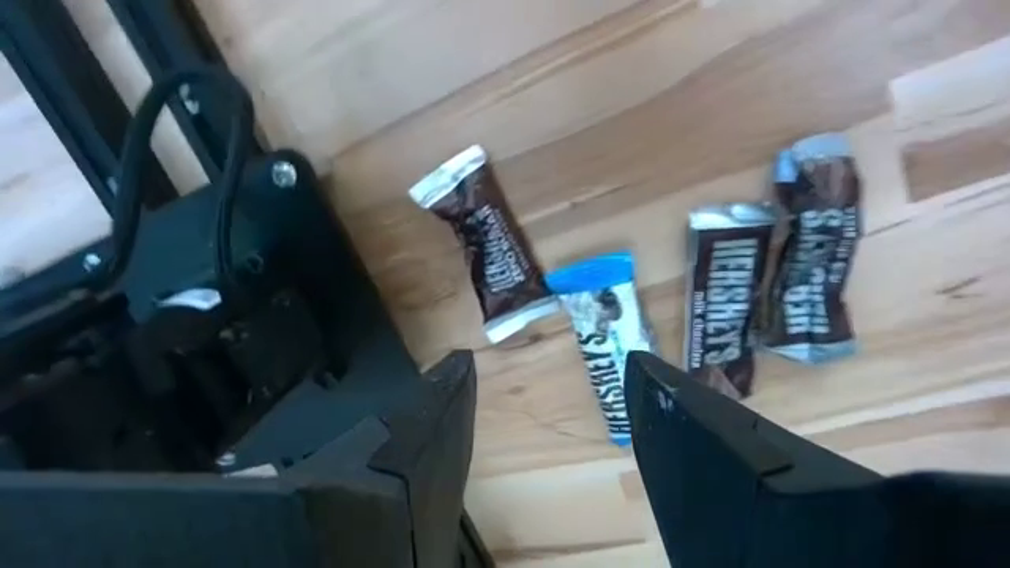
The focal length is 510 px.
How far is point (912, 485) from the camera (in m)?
0.04
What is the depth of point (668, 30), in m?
0.17
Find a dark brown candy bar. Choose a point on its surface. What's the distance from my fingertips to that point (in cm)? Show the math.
Where the fingertips would meet: at (555, 377), depth ≈ 11.0 cm
Dark brown candy bar: at (731, 227), depth ≈ 18.0 cm
Ahead = object depth - fingertip depth = 18.0 - 11.0 = 7.0 cm
Right of the fingertips ≈ 6.9 cm
Down from the fingertips ≈ -4.0 cm
Straight-line distance = sqrt(ahead^2 + right^2 + down^2) = sqrt(7.0^2 + 6.9^2 + (-4.0)^2) = 10.6 cm
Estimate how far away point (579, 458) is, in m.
0.24
